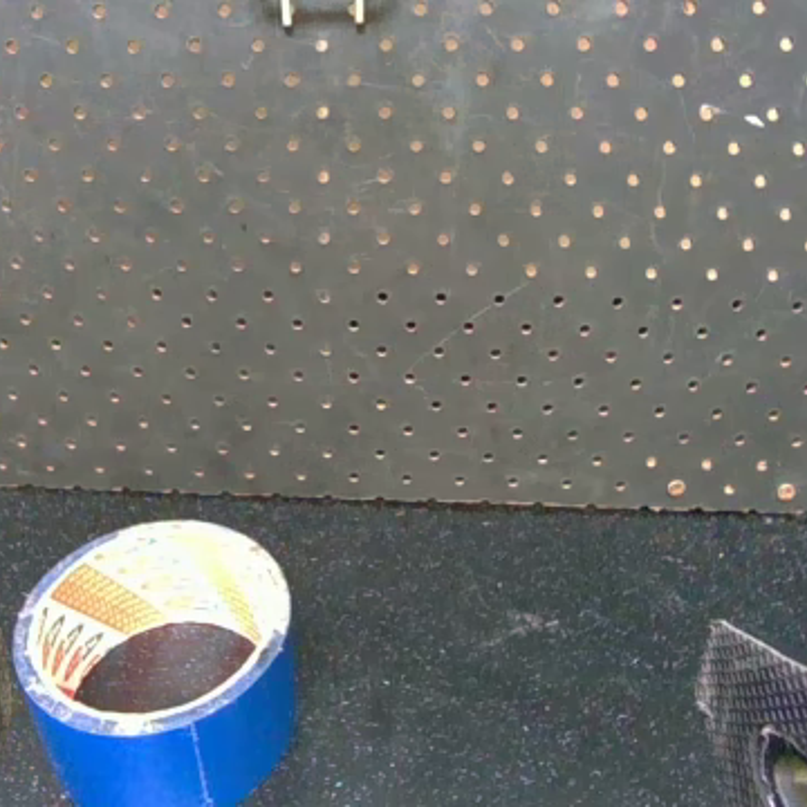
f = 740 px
Does forward motion of 0.13 meters put the gripper's fingertips on the near side of the point level with the blue tape at (189, 763)? (yes/no)
no
right or left: where does the blue tape at (189, 763) have to go to get to the pegboard at (608, 254)?
right
With the pegboard at (608, 254) as the reference, is the tape roll at (153, 648) to its left or right in the image?
left
hey, quick one: if someone slid the blue tape at (189, 763) over to the pegboard at (608, 254), would it be getting closer to the camera or farther from it?
farther
Direction in the image for moving the blue tape at (189, 763) to the pegboard at (608, 254)? Answer up or down.
up
Would the gripper's fingertips pass the tape roll at (153, 648) on a forward move of 0.09 meters? (yes/no)
no
